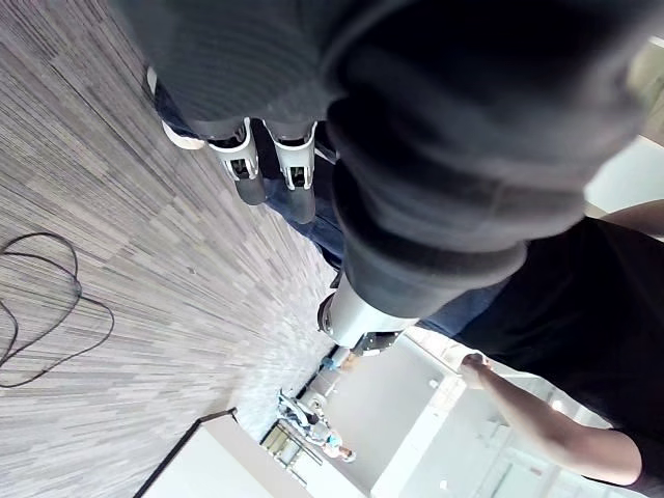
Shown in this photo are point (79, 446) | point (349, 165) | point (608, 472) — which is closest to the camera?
point (349, 165)

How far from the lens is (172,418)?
76.35 inches

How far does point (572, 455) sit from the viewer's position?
541 mm

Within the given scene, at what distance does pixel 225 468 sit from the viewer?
2.217m

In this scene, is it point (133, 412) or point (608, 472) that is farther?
point (133, 412)

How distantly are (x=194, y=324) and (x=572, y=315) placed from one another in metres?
1.431

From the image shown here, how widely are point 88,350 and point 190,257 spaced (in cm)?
42.6

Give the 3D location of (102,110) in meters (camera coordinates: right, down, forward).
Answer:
(-0.491, -0.309, 0.641)

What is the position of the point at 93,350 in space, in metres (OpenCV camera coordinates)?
(-0.819, 0.299, 1.038)

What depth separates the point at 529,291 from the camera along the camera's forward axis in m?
0.538

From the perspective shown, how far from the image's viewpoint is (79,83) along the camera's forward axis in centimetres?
58.2

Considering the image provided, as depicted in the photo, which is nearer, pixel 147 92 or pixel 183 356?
pixel 147 92

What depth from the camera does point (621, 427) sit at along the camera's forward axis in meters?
0.540

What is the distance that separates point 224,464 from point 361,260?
272.3 cm

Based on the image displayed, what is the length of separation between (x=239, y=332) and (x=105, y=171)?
1423 millimetres

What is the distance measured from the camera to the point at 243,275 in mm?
1562

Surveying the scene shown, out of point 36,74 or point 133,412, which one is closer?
point 36,74

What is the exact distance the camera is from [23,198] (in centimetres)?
61.6

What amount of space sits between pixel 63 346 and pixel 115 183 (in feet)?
1.811

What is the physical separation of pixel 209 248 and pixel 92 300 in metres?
0.400

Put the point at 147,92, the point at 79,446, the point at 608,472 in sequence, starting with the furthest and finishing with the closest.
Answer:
the point at 79,446
the point at 147,92
the point at 608,472

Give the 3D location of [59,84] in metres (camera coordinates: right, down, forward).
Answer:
(-0.509, -0.319, 0.558)

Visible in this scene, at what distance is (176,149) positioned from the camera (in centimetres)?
83.9
